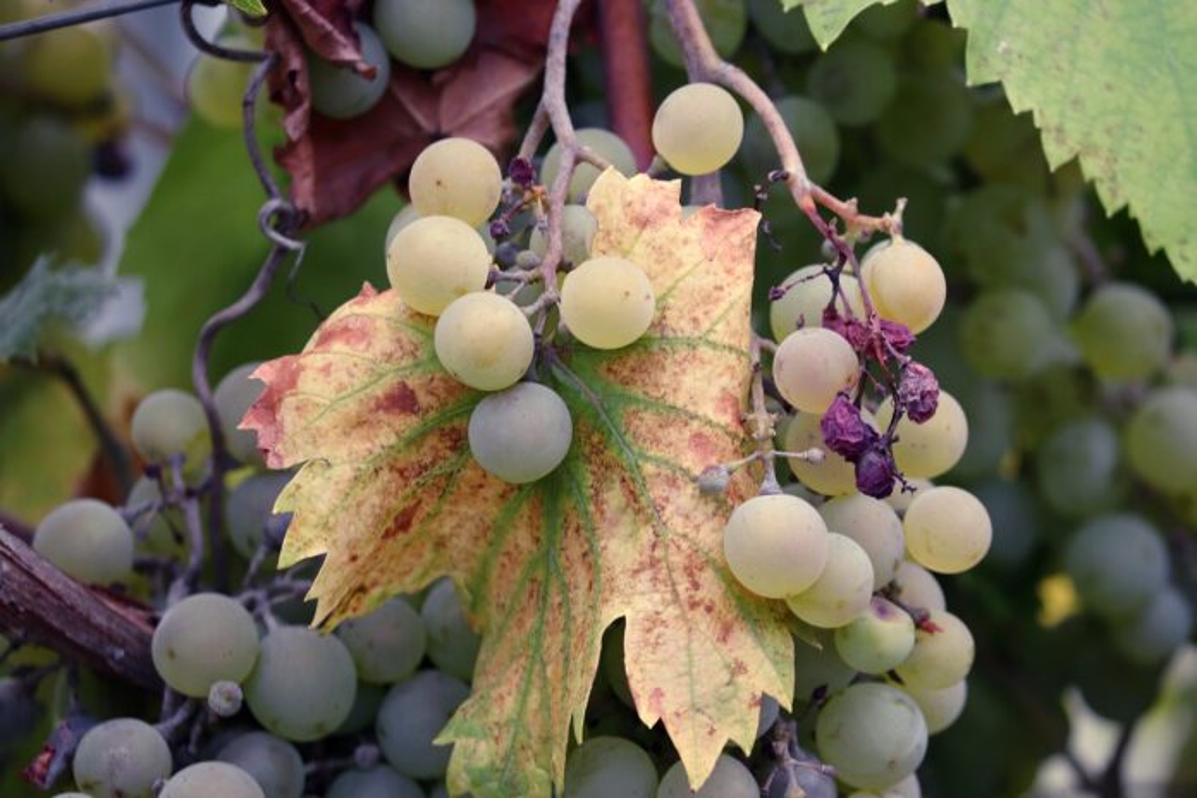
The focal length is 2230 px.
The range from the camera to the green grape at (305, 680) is 0.325 meters.
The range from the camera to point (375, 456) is 0.305 meters.
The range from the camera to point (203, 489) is 0.365 meters.
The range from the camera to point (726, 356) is 0.302 meters.
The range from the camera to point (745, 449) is 0.301 meters.
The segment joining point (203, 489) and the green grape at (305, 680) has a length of 0.052 meters.
